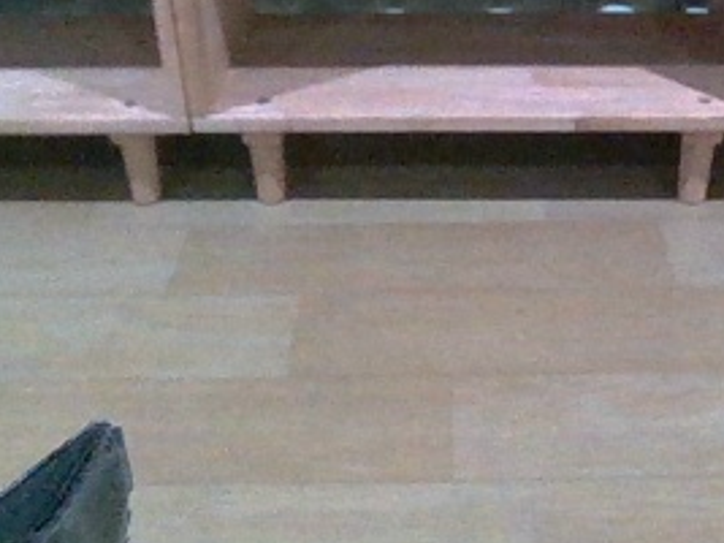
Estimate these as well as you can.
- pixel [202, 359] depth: 98.1 centimeters.
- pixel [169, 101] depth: 115.5 centimeters.
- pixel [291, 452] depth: 88.3 centimeters.
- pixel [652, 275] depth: 103.2 centimeters.
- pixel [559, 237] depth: 109.5 centimeters.
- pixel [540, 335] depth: 97.4 centimeters.
